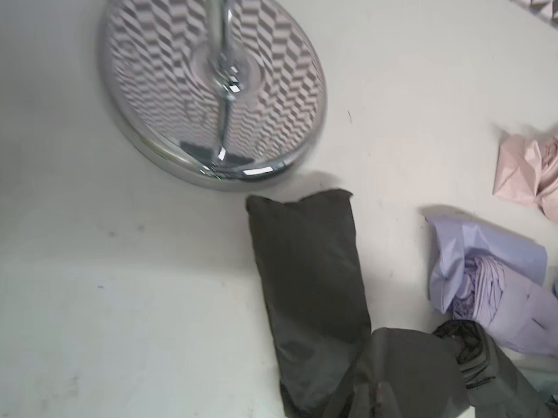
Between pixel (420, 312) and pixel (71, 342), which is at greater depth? Pixel (420, 312).
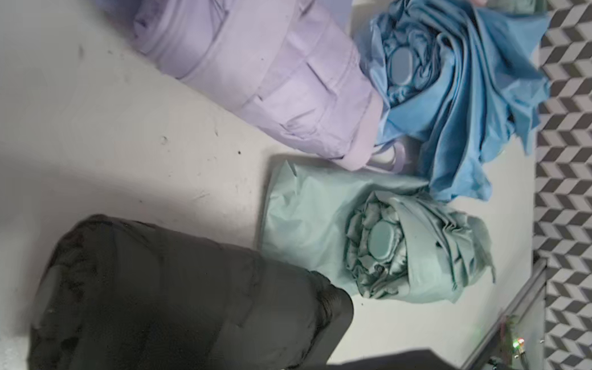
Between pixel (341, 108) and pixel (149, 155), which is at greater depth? Pixel (341, 108).
